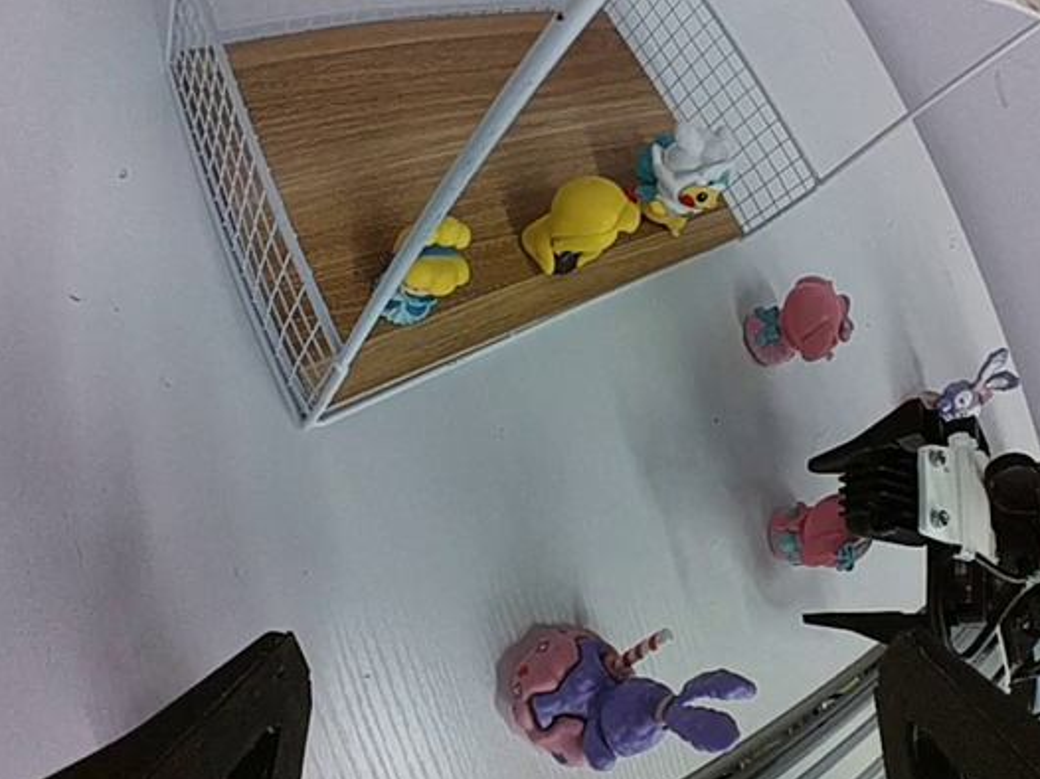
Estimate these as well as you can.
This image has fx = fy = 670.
Q: Distance from camera: which is greater, the small yellow toy at <590, 212> or the small yellowish toy at <441, 271>? Reply in plain English.
A: The small yellow toy lies farther out.
Q: How wide should I open the fingers to get around the small yellow toy at <590, 212>? Reply in plain English.
A: It's about 3.5 cm across.
Q: how far the purple plastic bunny at <963, 396> from the small yellowish toy at <441, 271>
Reply in plain English.
A: ~40.7 cm
Q: Where along the depth axis is the purple plastic bunny at <963, 396>, counting from the camera? Reply in plain English.
A: It's about 46.1 cm away.
